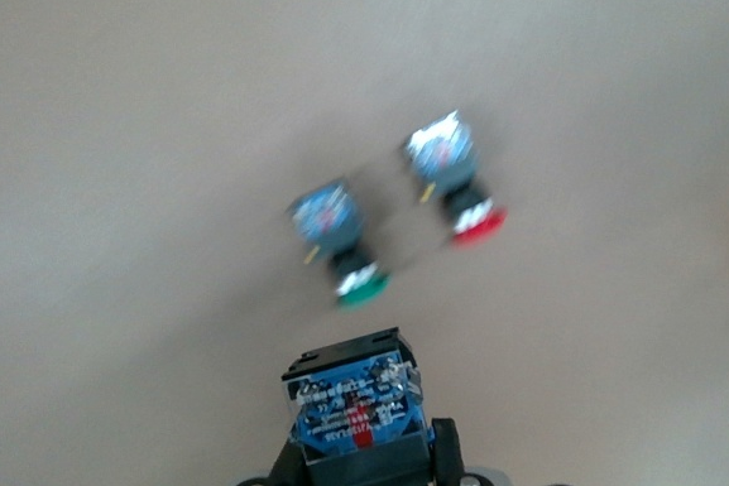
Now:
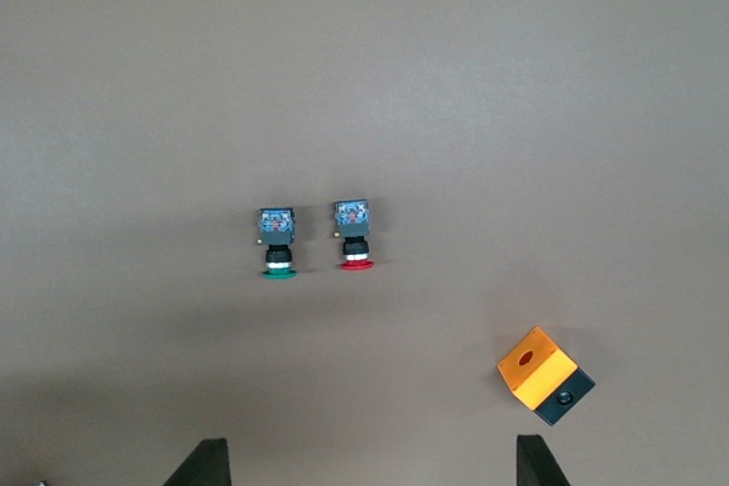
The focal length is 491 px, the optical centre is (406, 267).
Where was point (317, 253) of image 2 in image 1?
[408, 233]
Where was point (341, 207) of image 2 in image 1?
[418, 145]
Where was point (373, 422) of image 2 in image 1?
[583, 442]
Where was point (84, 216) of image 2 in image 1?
[58, 320]
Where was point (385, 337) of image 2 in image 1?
[561, 318]
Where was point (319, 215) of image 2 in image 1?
[386, 173]
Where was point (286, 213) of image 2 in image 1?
[336, 190]
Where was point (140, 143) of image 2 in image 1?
[75, 179]
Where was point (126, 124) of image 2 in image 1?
[41, 159]
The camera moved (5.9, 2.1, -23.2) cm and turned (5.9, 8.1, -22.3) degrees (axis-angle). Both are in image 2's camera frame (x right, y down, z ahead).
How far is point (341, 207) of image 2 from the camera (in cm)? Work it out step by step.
Same point in image 1: (418, 145)
Lens distortion: small
Corrected for the turn = (418, 145) rotated by (-5.9, -8.1, 22.3) degrees = (386, 196)
Parallax in x = 386 - 341 = 45 px
Pixels from centre = 386 - 406 = -20 px
Depth = (focal length * move right - pixels from centre * move ahead) / parallax = (491 * 5.9 - (-20) * (-23.2)) / 45 = (2896.9 - 464) / 45 = 2432.9 / 45 = 54.1 cm
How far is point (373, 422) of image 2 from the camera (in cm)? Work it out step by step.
Same point in image 1: (583, 442)
Lens distortion: small
Corrected for the turn = (583, 442) rotated by (-5.9, -8.1, 22.3) degrees = (427, 537)
Parallax in y = 537 - 422 = 115 px
Pixels from centre = 537 - 267 = 270 px
Depth = (focal length * move down - pixels from centre * move ahead) / parallax = (491 * 2.1 - 270 * (-23.2)) / 115 = (1031.1 - (-6264)) / 115 = 7295.1 / 115 = 63.4 cm
